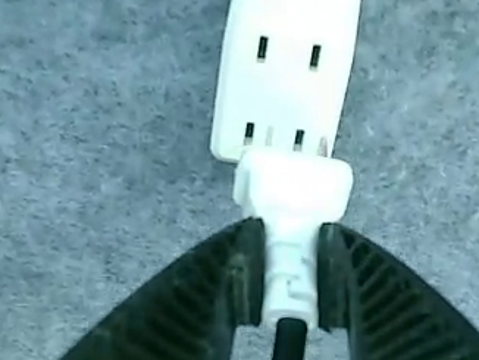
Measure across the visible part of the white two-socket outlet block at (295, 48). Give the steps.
True size ≈ 2.9 cm
Opposite edges: (223, 37), (351, 58)
Apparent size = √((351 − 223)² + (58 − 37)²) = 130 px
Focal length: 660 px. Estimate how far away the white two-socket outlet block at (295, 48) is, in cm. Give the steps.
Depth = focal length × true size ÷ apparent size = 660 × 2.9 ÷ 130 = 14.7 cm
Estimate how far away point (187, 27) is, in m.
0.168
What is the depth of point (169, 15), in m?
0.166
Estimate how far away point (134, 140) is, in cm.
18.1
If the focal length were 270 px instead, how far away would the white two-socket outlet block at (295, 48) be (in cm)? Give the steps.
Depth = focal length × true size ÷ apparent size = 270 × 2.9 ÷ 130 = 6.0 cm
